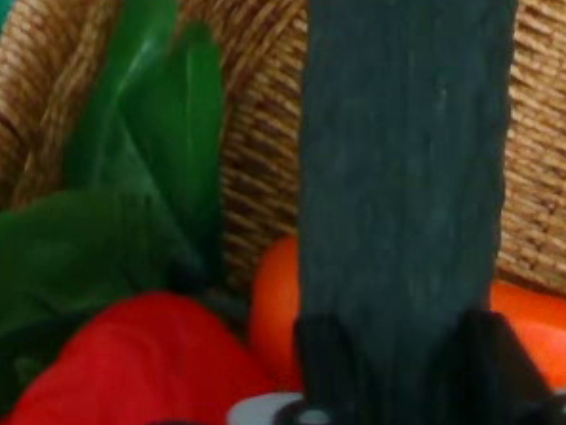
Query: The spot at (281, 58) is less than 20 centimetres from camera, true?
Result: No
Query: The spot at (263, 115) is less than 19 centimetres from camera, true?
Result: No
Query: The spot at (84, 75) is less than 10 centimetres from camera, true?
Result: No
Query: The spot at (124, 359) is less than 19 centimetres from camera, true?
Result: No
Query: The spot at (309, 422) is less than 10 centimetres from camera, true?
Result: No
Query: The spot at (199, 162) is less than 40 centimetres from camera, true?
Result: Yes
